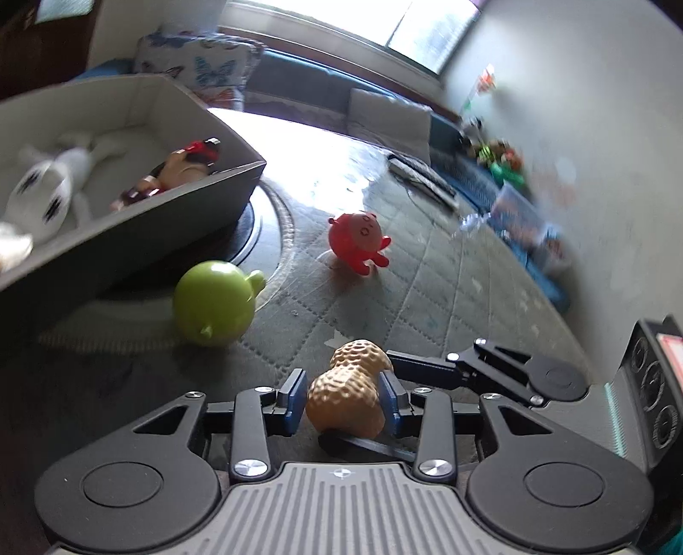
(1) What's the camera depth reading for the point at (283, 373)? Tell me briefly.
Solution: About 7.6 inches.
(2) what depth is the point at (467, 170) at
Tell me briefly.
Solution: The point at (467, 170) sits about 80.0 inches away.
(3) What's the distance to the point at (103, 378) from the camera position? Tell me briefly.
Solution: Depth: 5.3 inches.
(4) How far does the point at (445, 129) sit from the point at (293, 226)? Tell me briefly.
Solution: It comes to 88.6 inches.
